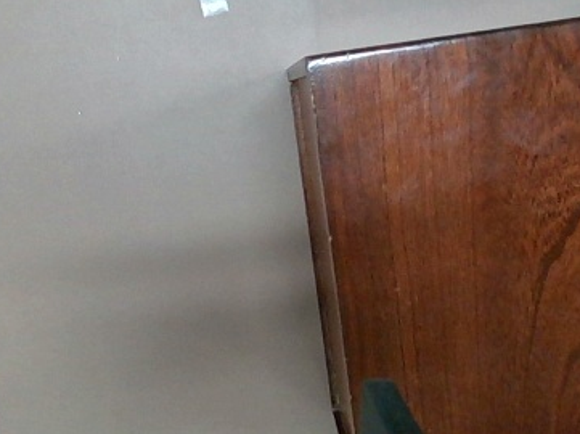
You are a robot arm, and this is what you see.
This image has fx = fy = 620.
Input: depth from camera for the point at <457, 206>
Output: That's 15.6 in.
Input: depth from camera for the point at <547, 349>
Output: That's 16.5 in.
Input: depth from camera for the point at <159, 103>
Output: That's 22.4 in.
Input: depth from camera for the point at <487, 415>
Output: That's 16.7 in.
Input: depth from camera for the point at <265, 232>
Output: That's 23.6 in.
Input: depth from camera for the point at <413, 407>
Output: That's 16.5 in.
